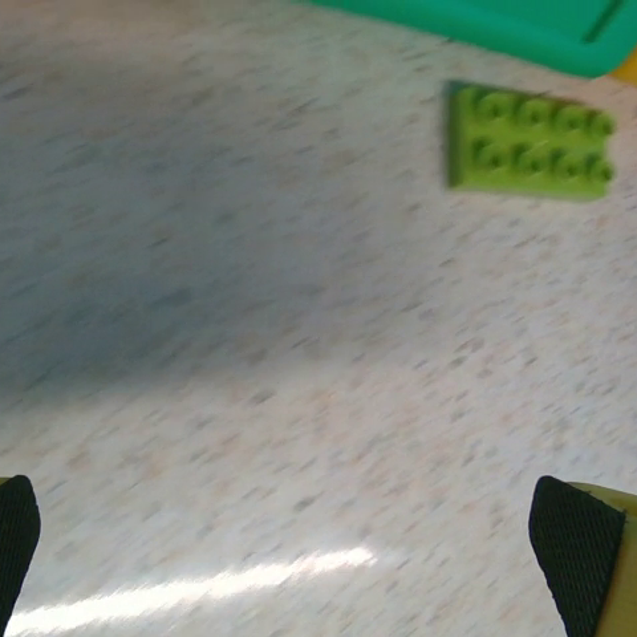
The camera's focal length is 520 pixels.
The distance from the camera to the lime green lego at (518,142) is 17 cm.
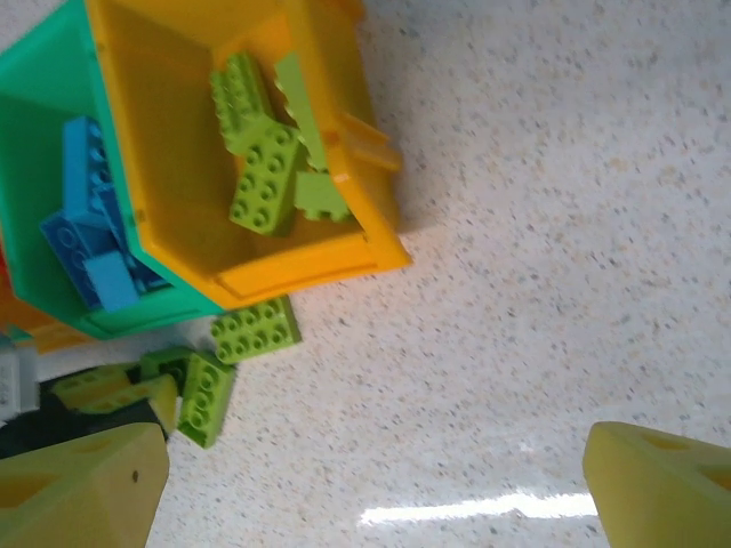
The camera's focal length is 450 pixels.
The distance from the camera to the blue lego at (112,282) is 26 cm.
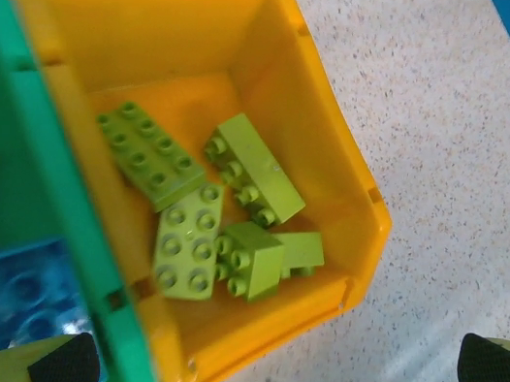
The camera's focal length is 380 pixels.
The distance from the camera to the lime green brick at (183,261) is 19 cm.
